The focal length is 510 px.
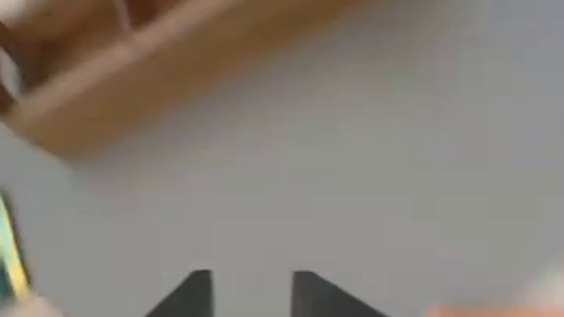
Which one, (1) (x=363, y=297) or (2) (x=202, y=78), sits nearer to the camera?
(1) (x=363, y=297)

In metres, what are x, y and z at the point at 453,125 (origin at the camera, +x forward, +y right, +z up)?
(0.237, 0.074, 0.014)

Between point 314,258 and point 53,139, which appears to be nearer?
point 314,258

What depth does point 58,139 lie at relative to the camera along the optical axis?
27.4 centimetres

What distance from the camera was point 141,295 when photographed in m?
0.246

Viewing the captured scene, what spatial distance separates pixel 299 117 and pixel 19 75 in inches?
6.48

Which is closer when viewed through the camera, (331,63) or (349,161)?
(349,161)

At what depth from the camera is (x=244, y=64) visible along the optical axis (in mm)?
279

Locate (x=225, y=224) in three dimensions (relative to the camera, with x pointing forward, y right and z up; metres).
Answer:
(0.248, -0.028, -0.033)

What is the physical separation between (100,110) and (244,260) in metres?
0.113

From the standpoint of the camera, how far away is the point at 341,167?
24.3 centimetres

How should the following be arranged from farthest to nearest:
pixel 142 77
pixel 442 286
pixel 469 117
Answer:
pixel 142 77 → pixel 469 117 → pixel 442 286

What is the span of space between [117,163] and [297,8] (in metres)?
0.127

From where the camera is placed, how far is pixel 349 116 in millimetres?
252

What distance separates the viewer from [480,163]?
0.746 feet

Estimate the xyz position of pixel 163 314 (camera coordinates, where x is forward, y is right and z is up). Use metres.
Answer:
(0.077, -0.019, -0.025)

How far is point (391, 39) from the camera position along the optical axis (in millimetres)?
261

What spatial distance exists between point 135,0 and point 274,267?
0.557 ft

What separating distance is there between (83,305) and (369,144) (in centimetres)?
16.8

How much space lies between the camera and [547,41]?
24.0 centimetres

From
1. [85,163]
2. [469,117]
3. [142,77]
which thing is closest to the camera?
[469,117]

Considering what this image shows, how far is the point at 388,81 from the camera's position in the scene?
253 mm

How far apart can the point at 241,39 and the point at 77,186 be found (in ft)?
0.413
